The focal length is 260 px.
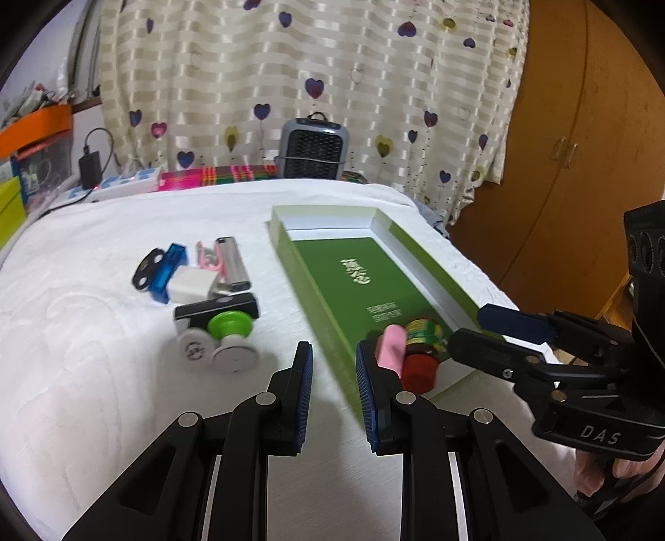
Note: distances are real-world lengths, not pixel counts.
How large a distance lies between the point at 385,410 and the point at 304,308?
0.148 meters

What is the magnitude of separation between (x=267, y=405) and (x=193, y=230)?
0.260 m

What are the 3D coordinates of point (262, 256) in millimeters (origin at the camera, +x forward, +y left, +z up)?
(260, 72, 27)

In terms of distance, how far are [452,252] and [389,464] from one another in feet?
1.066

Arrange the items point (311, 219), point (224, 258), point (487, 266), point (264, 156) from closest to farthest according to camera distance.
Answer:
point (224, 258)
point (311, 219)
point (264, 156)
point (487, 266)

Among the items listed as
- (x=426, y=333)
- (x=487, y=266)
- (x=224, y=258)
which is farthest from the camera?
(x=487, y=266)

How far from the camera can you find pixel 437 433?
0.057 metres

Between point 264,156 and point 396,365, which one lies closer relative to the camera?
point 396,365

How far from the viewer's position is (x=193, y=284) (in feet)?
0.620

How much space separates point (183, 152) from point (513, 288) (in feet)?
3.838

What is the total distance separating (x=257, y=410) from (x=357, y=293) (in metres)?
0.181

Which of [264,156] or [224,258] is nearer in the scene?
[224,258]

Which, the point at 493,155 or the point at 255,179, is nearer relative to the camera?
the point at 255,179

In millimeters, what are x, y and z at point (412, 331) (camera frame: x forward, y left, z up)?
(184, -61, -37)

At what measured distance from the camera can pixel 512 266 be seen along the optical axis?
801 millimetres

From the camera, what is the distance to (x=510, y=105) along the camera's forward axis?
602 mm

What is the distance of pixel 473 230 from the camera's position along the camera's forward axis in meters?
0.947

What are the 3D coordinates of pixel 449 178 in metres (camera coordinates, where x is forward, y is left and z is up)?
(0.827, -0.438, 0.386)

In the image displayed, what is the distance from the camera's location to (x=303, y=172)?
41.2 centimetres

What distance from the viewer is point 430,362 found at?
0.163 metres

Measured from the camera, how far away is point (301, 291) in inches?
8.43

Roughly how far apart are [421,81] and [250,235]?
2.370ft

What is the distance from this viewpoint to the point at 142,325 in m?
0.165
